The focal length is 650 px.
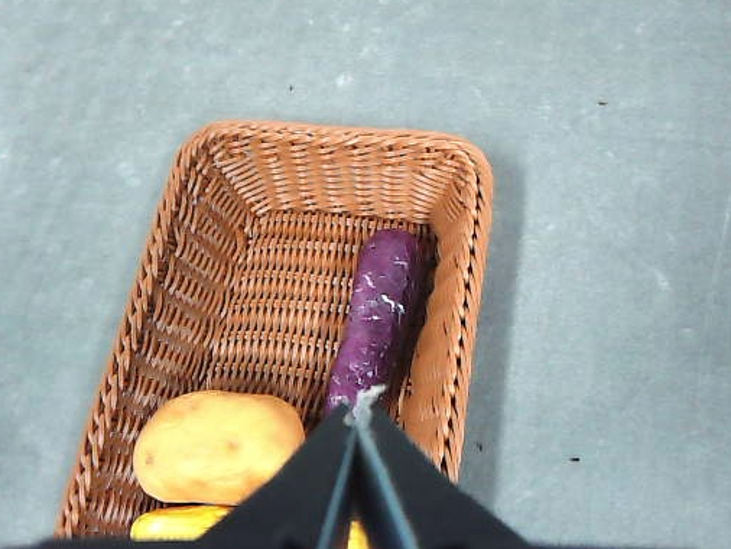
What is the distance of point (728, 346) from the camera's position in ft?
1.236

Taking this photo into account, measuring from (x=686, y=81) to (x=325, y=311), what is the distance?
292 mm

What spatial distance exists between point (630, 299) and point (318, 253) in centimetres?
19.6

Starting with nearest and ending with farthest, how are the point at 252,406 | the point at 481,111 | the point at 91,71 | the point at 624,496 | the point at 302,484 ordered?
the point at 302,484
the point at 252,406
the point at 624,496
the point at 481,111
the point at 91,71

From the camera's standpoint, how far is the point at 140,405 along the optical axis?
364mm

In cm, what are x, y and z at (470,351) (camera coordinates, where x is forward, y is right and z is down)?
(34.3, 5.5, 4.1)

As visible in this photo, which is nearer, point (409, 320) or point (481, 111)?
point (409, 320)

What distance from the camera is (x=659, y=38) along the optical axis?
46.6cm

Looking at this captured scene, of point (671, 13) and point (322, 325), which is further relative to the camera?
point (671, 13)

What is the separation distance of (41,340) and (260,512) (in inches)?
15.94

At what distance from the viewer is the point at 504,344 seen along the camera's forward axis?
1.298ft

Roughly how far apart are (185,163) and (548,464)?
0.914 feet

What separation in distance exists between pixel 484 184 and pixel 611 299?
0.361 feet

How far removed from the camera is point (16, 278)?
45.5 cm

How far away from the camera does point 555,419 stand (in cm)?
37.4

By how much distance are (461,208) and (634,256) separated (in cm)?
11.8

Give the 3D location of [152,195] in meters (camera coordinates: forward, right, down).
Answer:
(0.468, -0.152, -0.056)

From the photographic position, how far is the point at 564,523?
1.156ft

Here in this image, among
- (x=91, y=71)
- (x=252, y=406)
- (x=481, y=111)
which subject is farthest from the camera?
(x=91, y=71)

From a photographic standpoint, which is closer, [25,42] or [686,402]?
[686,402]

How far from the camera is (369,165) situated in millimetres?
400

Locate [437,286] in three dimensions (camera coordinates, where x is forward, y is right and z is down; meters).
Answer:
(0.387, 0.043, 0.007)

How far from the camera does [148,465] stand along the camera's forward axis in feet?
1.077
